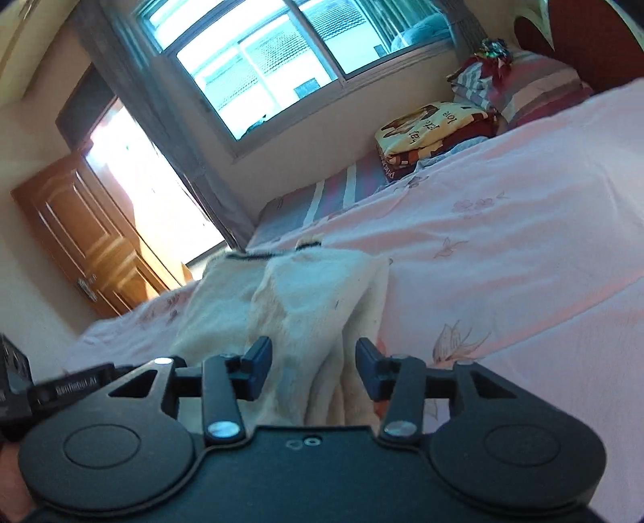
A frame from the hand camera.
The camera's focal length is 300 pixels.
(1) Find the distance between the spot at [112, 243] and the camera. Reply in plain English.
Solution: 1.99 m or so.
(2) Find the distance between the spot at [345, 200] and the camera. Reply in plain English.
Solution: 1.26 m or so.
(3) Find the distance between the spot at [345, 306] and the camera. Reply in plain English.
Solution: 0.17 m or so.
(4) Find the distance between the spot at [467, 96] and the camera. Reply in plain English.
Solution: 1.07 m or so.
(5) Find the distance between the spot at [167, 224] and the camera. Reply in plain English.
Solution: 2.66 m or so.
